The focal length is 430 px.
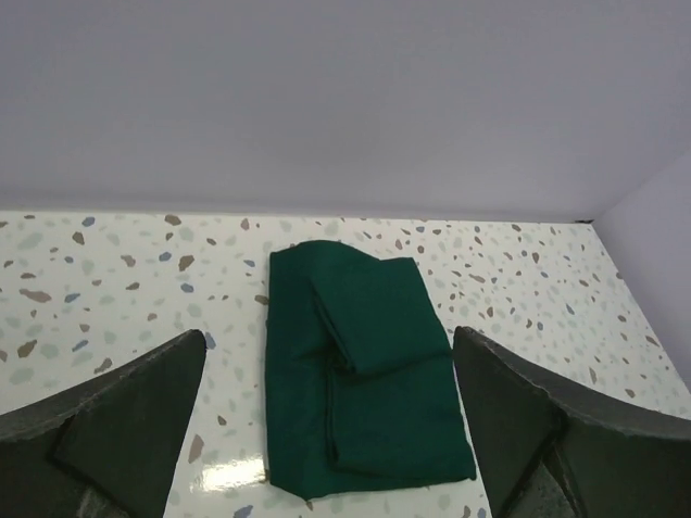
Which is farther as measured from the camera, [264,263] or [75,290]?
[264,263]

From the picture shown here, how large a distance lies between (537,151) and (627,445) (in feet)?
2.238

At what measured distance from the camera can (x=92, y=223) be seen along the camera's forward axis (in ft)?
1.712

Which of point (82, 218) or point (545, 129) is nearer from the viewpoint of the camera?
point (82, 218)

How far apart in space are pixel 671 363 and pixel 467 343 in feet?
2.765

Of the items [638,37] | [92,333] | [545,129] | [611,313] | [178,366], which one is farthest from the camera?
[611,313]

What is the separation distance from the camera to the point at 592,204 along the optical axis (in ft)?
2.800

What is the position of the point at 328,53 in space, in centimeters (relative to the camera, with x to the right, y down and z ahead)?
(-1.7, -21.0, 43.2)

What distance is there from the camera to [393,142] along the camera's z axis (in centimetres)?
56.7

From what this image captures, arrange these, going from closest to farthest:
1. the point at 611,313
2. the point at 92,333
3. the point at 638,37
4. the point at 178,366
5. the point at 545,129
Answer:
the point at 178,366
the point at 92,333
the point at 638,37
the point at 545,129
the point at 611,313

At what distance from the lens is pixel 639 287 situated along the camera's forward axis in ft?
2.700

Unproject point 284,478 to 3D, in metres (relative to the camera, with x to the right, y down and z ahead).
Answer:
(-0.062, 0.222, 0.424)

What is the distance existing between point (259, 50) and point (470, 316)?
46.4cm

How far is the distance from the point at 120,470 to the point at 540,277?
2.514ft

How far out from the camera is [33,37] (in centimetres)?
36.1

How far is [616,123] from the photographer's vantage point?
636mm

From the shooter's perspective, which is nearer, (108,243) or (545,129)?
(108,243)

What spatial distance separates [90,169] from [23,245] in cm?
11.3

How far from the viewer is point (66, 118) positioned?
1.416ft

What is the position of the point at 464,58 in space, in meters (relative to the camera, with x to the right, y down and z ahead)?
(0.134, -0.226, 0.472)

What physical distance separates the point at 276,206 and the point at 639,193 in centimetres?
72.7

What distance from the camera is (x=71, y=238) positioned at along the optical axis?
0.502m

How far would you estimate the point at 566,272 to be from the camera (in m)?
0.779
